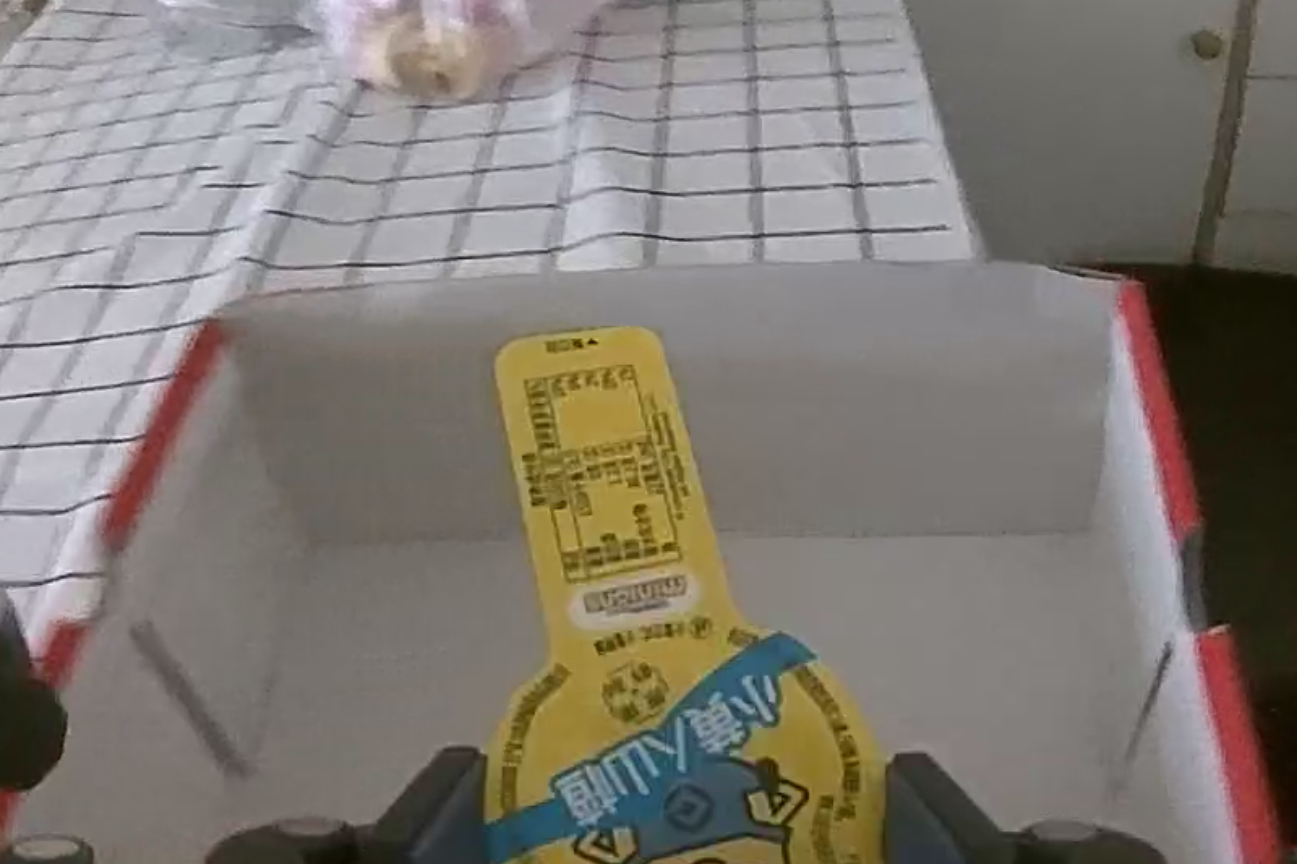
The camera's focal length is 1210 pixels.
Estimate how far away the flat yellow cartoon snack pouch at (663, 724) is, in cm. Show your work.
Actual size ≈ 4.3 cm
Edges: (491, 746), (848, 701)
Apparent size = √((848 − 491)² + (746 − 701)²) = 360 px
Distance = focal length × actual size ÷ apparent size = 1210 × 4.3 ÷ 360 = 14.5 cm
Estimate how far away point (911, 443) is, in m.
0.365
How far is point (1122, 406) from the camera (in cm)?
31.8
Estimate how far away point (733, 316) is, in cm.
33.9
